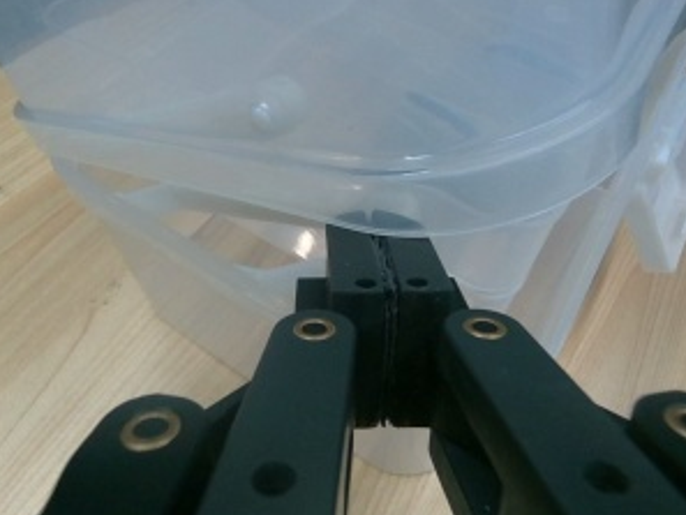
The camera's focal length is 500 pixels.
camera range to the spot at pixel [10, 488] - 0.201 meters
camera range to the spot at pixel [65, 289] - 0.260 meters
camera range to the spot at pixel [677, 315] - 0.258 meters
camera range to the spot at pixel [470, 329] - 0.078 meters
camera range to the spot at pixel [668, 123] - 0.198 meters
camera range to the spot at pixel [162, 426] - 0.061 meters
